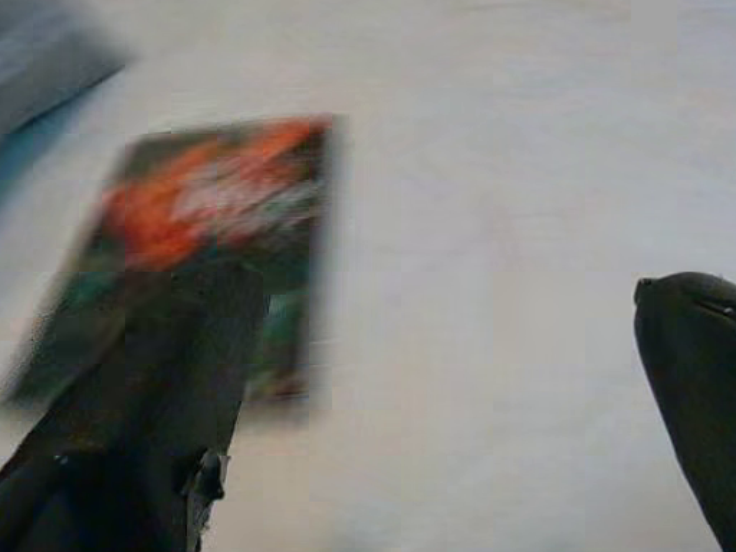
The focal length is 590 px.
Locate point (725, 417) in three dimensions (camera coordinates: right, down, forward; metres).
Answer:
(0.046, 0.018, 0.073)

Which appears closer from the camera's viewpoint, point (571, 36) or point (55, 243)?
point (55, 243)

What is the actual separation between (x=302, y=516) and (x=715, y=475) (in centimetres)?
20.5

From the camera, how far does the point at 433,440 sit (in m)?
0.260

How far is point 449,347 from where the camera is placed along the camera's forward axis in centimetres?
28.6

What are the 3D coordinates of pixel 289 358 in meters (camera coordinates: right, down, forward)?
(-0.037, 0.040, 0.289)

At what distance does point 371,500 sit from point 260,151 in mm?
241

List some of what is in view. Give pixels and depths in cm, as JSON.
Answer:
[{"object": "book", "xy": [184, 242], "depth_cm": 34.4}]

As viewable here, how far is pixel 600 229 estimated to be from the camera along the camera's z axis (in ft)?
1.077

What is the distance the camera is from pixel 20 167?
0.414 meters

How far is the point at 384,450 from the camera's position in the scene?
0.260 meters

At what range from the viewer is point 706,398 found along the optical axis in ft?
0.252

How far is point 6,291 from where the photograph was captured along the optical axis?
337mm

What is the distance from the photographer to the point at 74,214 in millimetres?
374

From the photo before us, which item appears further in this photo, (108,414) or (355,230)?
(355,230)

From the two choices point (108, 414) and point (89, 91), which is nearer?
point (108, 414)

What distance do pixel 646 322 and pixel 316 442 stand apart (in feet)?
0.634

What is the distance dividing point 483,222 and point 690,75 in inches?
9.30
